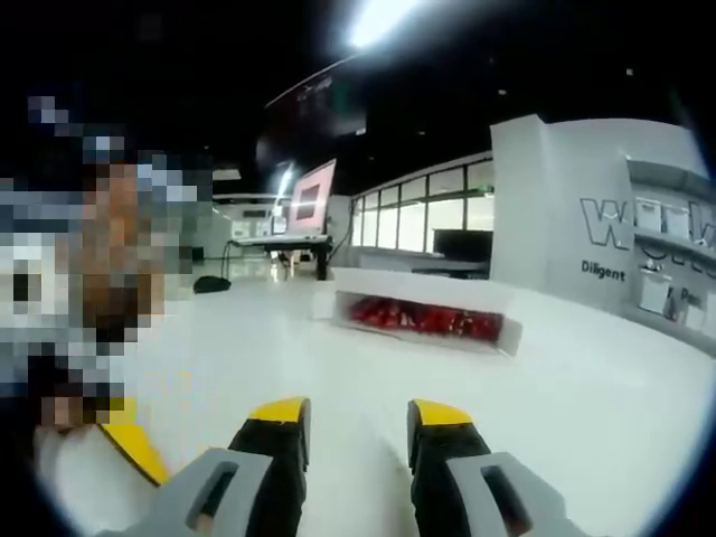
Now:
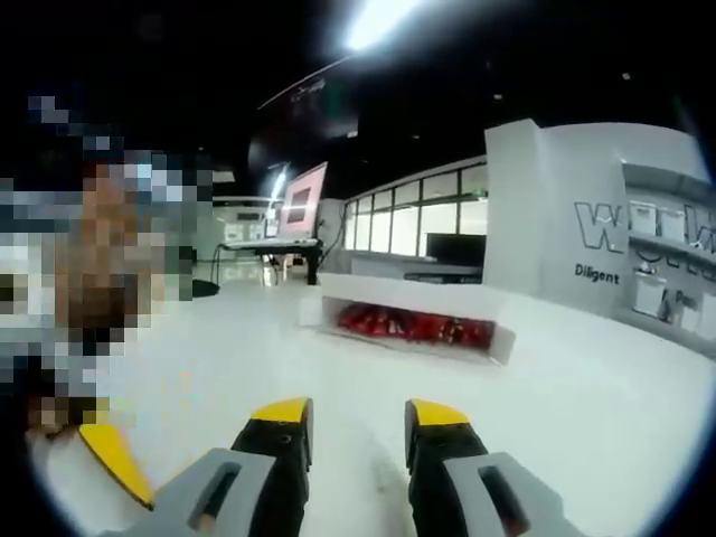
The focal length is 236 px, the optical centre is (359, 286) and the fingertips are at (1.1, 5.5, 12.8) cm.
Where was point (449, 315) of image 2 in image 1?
[459, 308]
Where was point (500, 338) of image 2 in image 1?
[508, 330]
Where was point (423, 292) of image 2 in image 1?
[431, 286]
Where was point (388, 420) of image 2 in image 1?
[393, 415]
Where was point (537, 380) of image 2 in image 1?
[544, 372]
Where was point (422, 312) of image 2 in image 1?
[434, 305]
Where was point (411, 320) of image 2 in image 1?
[422, 313]
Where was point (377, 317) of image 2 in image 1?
[389, 310]
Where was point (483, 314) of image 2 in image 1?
[492, 307]
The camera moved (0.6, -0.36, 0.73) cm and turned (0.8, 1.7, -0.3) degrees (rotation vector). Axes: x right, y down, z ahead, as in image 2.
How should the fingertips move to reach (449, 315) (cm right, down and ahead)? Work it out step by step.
In image 1: (459, 308)
Lens distortion: small
Corrected for the turn = (459, 308) rotated by (-0.8, -1.7, 0.3) degrees = (451, 312)
Disparity in y = 312 - 315 = -3 px, too small to triangulate
Depth by eye ≈ 27.8 cm
Right of the camera ≈ 11.3 cm
Down from the camera ≈ 3.6 cm
Offset = (right, down, depth) - fingertips = (11.3, 3.6, 27.8) - (1.1, 5.5, 12.8) = (10.2, -1.9, 15.0) cm
Between the fingers? no
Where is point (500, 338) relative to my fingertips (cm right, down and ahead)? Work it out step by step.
In image 1: (508, 330)
Lens distortion: too large to triangulate
Depth by eye ≈ 24.9 cm
Right of the camera ≈ 17.5 cm
Down from the camera ≈ 6.4 cm
Offset = (right, down, depth) - fingertips = (17.5, 6.4, 24.9) - (1.1, 5.5, 12.8) = (16.4, 0.9, 12.1) cm
Between the fingers? no
